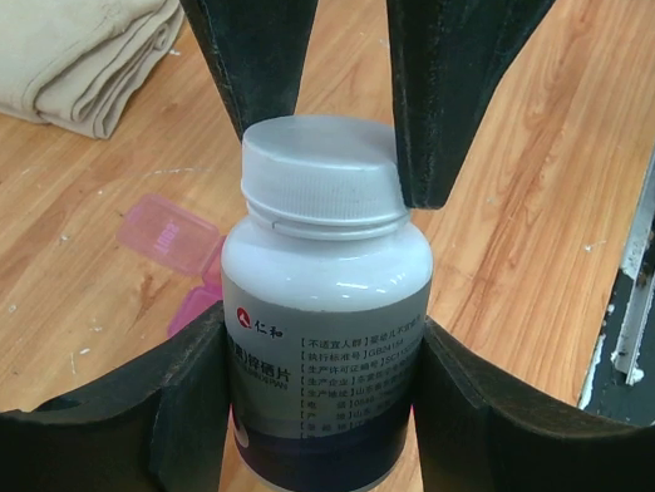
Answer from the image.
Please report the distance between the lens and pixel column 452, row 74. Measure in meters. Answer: 0.077 m
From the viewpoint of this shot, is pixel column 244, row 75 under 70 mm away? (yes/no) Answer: No
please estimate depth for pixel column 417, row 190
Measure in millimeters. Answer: 93 mm
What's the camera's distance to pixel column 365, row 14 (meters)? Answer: 0.330 m
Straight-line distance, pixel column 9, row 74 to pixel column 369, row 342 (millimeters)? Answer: 242 mm
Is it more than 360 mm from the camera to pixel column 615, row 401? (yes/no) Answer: No
